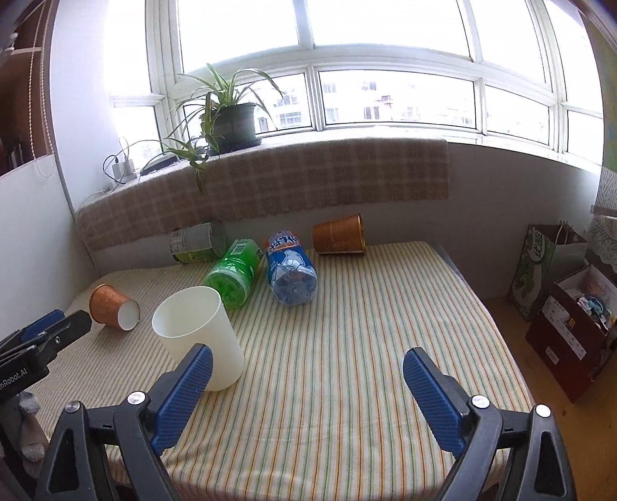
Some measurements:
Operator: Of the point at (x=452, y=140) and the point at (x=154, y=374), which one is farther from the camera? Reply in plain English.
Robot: It would be the point at (x=452, y=140).
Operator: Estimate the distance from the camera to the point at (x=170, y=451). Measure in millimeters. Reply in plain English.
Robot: Roughly 166 millimeters.
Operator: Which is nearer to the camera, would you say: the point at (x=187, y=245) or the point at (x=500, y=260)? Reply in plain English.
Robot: Should be the point at (x=187, y=245).
